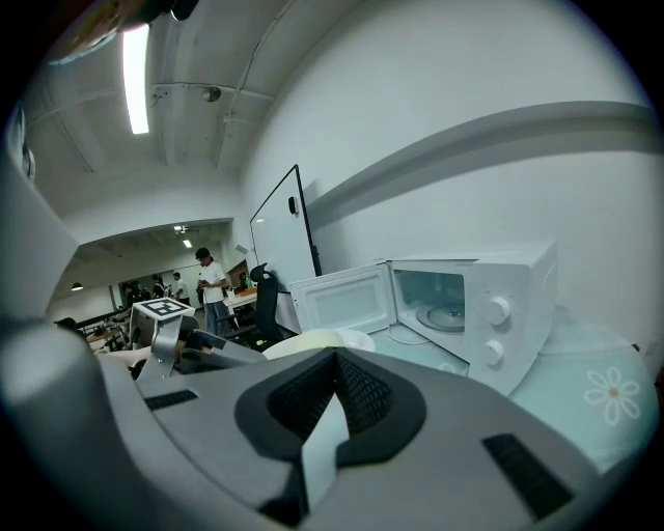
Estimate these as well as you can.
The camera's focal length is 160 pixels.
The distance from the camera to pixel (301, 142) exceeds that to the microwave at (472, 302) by 821 millimetres.
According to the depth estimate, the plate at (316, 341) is 205 millimetres from the camera.
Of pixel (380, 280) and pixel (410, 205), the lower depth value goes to pixel (380, 280).
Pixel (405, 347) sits 429 millimetres from the camera.
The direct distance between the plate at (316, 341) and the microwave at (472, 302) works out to 302 millimetres.
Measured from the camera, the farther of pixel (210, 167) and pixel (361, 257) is pixel (210, 167).
